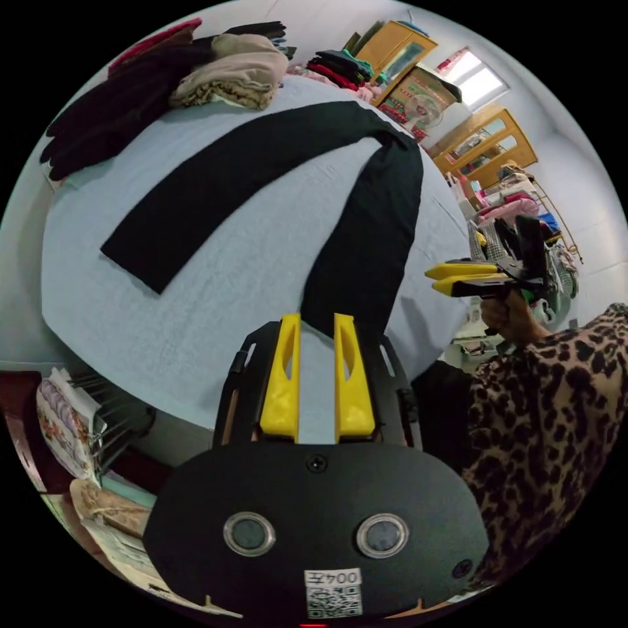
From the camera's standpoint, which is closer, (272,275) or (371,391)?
(371,391)

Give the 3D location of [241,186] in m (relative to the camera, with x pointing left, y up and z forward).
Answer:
(0.113, 0.199, 0.218)

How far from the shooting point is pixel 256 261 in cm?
21.7

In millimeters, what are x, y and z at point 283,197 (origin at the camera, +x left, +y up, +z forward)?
(51, 189, 246)

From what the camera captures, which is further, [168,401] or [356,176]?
[356,176]

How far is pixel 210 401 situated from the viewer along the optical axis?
176 millimetres

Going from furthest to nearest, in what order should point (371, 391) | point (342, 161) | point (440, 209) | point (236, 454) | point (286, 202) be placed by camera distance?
point (440, 209) > point (342, 161) > point (286, 202) > point (371, 391) > point (236, 454)

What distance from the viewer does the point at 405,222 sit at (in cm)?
34.8

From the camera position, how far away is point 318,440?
229mm

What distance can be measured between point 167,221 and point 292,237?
17.6 cm

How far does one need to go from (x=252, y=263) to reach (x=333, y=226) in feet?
0.478

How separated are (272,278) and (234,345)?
0.303ft

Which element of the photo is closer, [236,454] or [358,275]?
[236,454]

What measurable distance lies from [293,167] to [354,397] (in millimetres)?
362

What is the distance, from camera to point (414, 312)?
31.5 cm

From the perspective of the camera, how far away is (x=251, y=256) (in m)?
0.216

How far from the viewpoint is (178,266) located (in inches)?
7.01

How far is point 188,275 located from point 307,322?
0.158m

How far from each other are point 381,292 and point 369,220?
0.139m

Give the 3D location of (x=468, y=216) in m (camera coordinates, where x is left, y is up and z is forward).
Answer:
(-2.019, 1.375, 1.712)

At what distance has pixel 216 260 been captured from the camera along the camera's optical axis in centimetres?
19.8

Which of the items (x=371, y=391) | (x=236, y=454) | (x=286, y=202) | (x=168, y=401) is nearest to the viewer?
(x=236, y=454)

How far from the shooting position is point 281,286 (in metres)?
0.225
